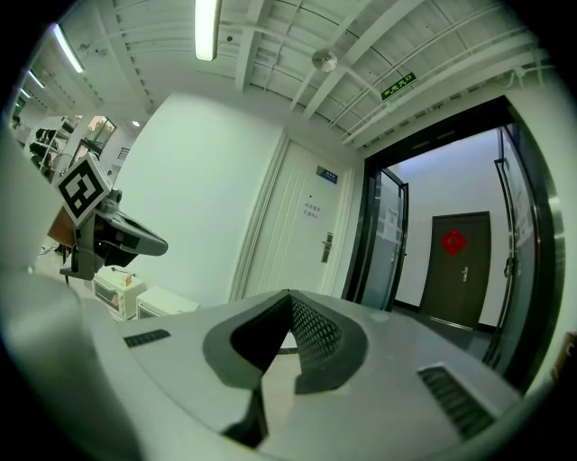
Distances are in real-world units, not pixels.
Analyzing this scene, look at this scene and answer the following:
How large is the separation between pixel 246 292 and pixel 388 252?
172.8 cm

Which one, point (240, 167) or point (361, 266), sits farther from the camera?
point (361, 266)

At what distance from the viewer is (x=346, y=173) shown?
158.7cm

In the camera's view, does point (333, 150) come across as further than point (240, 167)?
Yes

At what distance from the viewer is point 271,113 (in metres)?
1.26

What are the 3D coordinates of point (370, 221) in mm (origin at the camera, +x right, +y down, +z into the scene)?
(950, -79, 1453)

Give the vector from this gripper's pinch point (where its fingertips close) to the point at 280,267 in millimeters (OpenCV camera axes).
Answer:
(-76, 329, 1160)

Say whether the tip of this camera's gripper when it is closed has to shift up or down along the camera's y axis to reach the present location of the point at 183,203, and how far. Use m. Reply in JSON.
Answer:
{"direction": "up", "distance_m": 0.255}

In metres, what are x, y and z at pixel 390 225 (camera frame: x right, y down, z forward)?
(1.336, -0.030, 1.559)

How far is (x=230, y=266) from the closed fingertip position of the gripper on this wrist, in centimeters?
113.7

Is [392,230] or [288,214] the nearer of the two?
[288,214]

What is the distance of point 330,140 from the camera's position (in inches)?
59.49

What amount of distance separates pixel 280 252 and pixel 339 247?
0.65m

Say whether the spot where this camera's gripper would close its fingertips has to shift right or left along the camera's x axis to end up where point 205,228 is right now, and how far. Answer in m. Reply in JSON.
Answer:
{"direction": "left", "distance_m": 0.696}

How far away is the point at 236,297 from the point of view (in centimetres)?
108.3

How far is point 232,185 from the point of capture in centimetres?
111.6

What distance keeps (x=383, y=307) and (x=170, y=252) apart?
2.54m

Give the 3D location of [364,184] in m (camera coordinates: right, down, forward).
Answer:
(0.997, -0.582, 1.633)

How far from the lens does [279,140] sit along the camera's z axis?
1265 mm

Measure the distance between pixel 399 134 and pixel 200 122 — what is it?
7.365 feet

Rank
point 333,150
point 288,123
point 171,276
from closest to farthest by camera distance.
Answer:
point 171,276
point 288,123
point 333,150

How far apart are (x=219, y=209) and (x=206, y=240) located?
0.29 meters

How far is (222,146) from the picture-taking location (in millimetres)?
1085

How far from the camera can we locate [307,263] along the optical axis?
1.37 m

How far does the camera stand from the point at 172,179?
93.3cm

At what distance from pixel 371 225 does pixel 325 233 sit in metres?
0.56

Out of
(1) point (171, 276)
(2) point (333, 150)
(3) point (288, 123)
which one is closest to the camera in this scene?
(1) point (171, 276)
